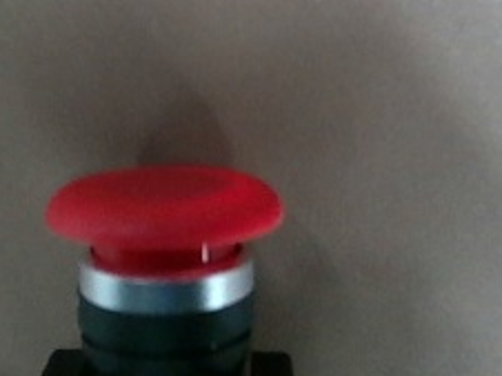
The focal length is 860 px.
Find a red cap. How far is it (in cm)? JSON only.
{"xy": [149, 219], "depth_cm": 13.6}
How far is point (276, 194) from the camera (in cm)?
15.7
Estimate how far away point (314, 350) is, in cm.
16.3
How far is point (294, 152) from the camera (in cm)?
15.6
